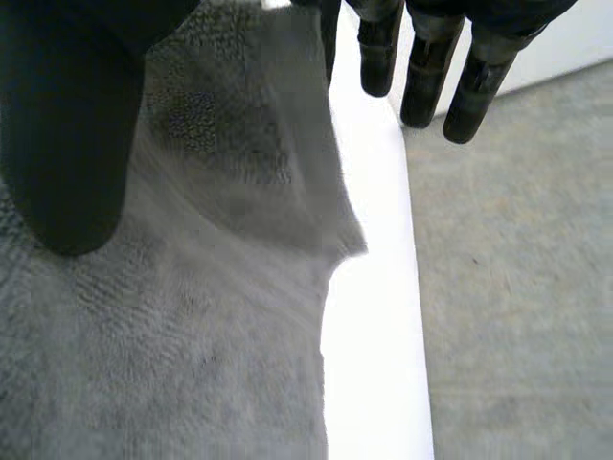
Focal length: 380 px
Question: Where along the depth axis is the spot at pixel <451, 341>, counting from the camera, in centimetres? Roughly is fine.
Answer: 61 cm

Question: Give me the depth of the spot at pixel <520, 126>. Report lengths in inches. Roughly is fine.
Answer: 29 in

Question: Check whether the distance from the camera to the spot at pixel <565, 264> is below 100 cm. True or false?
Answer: true

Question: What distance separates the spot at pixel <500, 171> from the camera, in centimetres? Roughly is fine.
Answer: 71 cm

